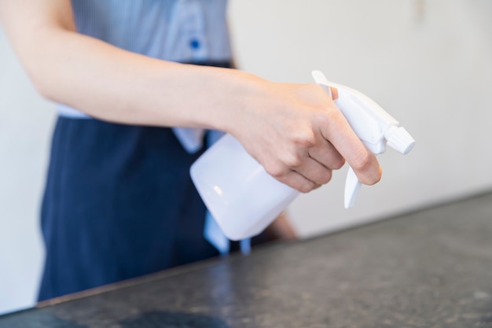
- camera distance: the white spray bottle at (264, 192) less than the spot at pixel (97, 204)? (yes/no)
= yes
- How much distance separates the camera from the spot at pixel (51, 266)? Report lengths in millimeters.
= 928
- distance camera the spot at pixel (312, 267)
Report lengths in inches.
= 38
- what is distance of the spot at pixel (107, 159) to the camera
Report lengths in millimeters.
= 895
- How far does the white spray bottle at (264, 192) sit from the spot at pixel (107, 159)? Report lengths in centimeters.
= 21
